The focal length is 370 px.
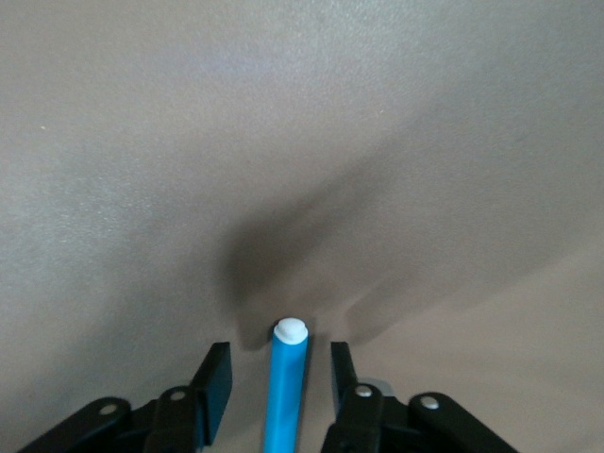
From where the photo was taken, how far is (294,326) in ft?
0.53

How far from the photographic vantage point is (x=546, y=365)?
0.18 metres

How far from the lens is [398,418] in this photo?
10.8 centimetres

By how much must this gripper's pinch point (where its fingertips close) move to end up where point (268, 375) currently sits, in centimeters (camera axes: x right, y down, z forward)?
(-0.7, 1.2, 1.3)

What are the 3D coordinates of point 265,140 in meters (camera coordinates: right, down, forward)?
(-0.015, -0.034, 0.143)

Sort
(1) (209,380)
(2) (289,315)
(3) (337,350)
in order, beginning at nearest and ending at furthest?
(1) (209,380)
(3) (337,350)
(2) (289,315)

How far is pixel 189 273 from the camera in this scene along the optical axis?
0.16 m

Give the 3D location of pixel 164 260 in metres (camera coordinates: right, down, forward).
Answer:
(-0.060, 0.014, 0.157)

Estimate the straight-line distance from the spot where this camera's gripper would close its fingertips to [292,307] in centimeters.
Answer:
2.4

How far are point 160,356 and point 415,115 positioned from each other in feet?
0.51

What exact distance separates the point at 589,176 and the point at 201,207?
16.4 centimetres

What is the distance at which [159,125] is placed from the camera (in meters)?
0.14

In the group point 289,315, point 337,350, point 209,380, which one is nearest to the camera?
point 209,380

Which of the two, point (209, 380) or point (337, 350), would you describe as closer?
point (209, 380)

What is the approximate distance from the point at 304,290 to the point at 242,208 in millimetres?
46

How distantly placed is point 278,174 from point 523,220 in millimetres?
108

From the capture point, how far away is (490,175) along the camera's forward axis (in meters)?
0.15

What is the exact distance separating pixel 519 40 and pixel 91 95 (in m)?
0.16

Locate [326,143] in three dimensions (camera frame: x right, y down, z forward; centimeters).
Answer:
(0.9, -3.3, 14.5)

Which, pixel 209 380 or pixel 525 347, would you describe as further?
pixel 525 347

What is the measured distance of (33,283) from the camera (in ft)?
0.52

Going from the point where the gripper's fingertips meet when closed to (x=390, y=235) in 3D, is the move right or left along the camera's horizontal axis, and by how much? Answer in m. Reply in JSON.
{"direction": "right", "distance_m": 0.048}

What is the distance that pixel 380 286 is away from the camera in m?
0.17

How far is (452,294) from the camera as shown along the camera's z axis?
16.8cm

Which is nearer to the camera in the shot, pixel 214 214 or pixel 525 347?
pixel 214 214

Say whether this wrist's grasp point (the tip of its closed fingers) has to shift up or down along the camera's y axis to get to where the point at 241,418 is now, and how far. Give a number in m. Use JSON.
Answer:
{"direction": "down", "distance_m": 0.037}
